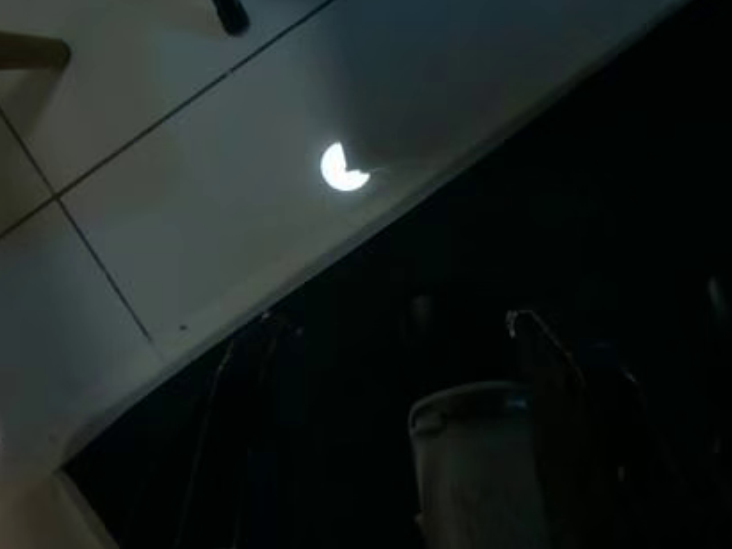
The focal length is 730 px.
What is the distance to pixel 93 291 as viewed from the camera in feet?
2.321

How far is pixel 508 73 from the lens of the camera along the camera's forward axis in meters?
0.672

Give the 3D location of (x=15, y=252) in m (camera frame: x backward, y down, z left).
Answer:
(-0.708, -0.022, 0.353)

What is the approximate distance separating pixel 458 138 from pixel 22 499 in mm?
564

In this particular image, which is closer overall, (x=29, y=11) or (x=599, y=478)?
(x=599, y=478)

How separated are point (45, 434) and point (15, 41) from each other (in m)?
0.383

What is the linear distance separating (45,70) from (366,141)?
0.318 metres

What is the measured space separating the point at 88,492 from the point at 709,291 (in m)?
0.630

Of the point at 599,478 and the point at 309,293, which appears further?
the point at 309,293

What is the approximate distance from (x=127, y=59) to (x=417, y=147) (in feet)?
0.976

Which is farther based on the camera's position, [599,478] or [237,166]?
[237,166]

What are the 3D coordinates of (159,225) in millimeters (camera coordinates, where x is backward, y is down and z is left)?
(-699, -48, 203)

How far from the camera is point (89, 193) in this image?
2.292ft

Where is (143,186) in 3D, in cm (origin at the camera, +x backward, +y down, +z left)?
(-69.7, -8.7, 22.0)

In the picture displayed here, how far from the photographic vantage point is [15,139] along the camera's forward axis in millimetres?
693

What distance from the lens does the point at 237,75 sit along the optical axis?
68.4cm

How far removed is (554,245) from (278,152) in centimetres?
27.7

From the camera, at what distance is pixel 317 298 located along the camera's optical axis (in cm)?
69.6

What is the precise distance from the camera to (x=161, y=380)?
71.1cm

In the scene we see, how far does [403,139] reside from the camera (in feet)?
2.233

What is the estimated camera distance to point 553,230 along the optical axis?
678mm
